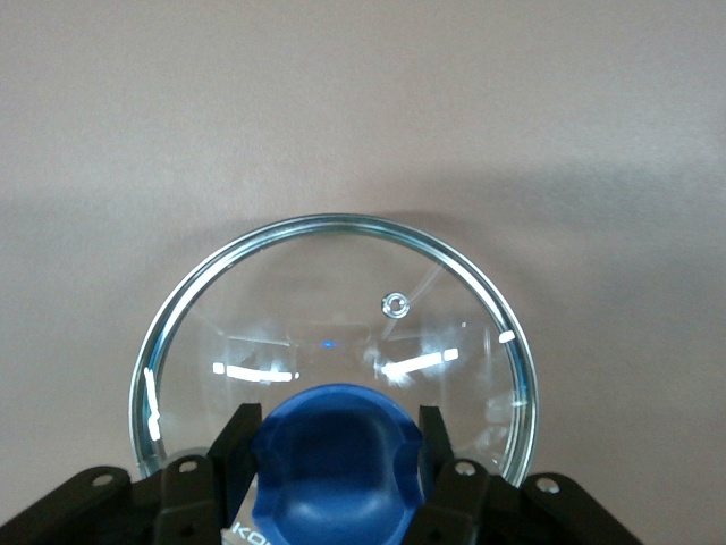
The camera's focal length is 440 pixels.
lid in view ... Yes
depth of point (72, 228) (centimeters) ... 24.4
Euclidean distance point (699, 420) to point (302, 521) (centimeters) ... 24.6
